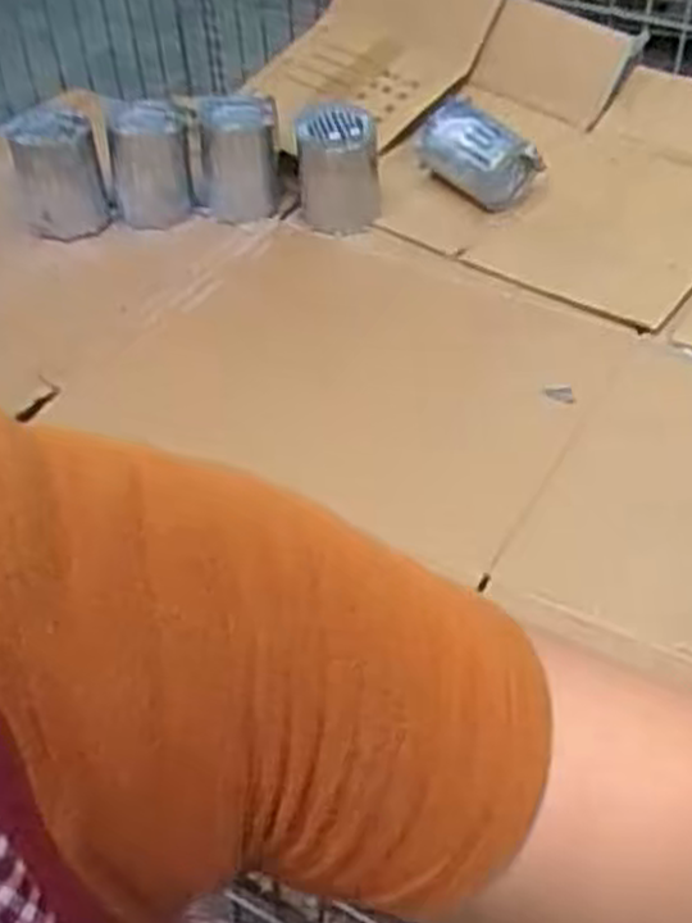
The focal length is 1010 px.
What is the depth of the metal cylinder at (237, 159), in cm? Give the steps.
Endpoints: (233, 95), (238, 224)
Actual span: about 15.0 cm
Span in pixels = sqrt((238 - 233)^2 + (224 - 95)^2) = 129 px
Depth = focal length * actual span / span in pixels = 1010 * 15.0 / 129 = 117.4 cm
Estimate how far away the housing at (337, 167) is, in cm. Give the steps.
Endpoints: (333, 101), (341, 234)
Actual span: about 15.0 cm
Span in pixels = sqrt((341 - 333)^2 + (234 - 101)^2) = 133 px
Depth = focal length * actual span / span in pixels = 1010 * 15.0 / 133 = 113.9 cm
